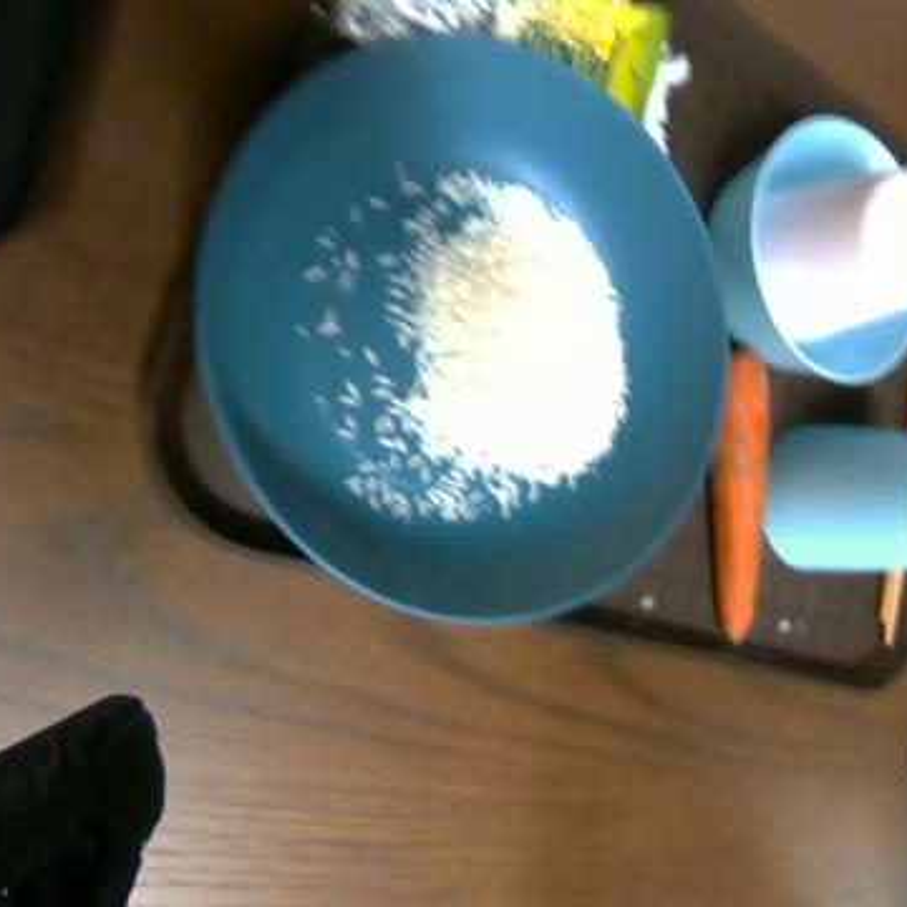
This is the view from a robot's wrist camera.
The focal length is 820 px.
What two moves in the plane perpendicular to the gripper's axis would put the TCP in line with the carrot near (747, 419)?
93 mm to the right, then 74 mm down
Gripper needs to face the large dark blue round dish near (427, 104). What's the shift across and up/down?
40 mm to the left, then 56 mm up
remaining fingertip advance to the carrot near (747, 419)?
Around 264 mm
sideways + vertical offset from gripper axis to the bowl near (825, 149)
132 mm to the right, then 34 mm up
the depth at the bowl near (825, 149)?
Around 374 mm
